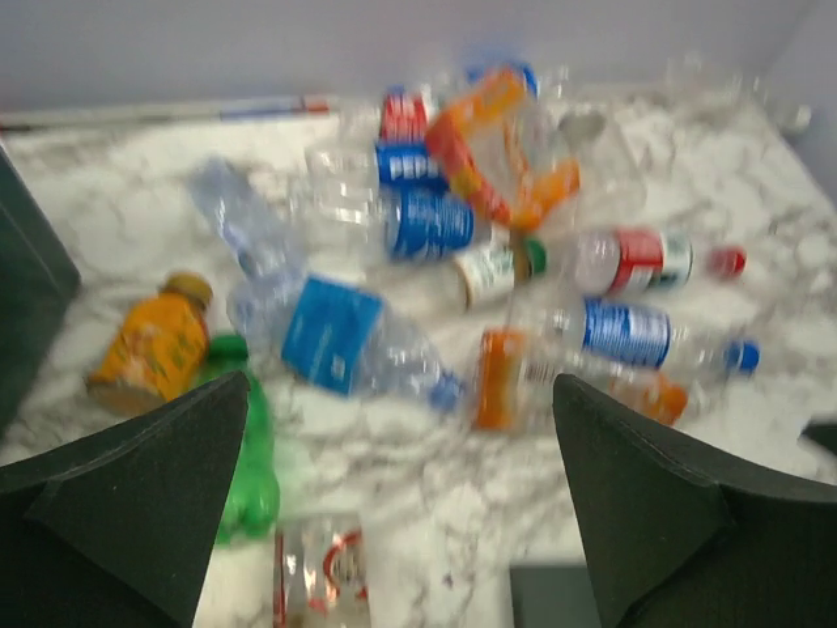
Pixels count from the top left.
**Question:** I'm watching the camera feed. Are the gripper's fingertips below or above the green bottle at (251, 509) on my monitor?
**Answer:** Above.

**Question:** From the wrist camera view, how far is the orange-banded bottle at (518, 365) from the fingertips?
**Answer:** ~27.8 centimetres.

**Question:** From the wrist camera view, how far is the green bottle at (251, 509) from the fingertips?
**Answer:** ~22.9 centimetres.

